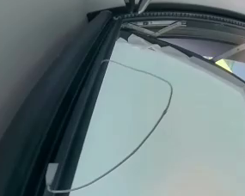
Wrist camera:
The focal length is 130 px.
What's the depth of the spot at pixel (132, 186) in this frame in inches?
Approximately 8.2 inches.
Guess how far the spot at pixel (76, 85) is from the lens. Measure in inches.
Approximately 8.3 inches.
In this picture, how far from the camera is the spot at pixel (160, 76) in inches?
Approximately 18.7 inches.
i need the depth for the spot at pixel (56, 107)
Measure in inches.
Approximately 6.4 inches.
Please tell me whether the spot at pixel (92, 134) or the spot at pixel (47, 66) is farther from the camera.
The spot at pixel (47, 66).
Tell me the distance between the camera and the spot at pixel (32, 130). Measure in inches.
Approximately 5.0 inches.
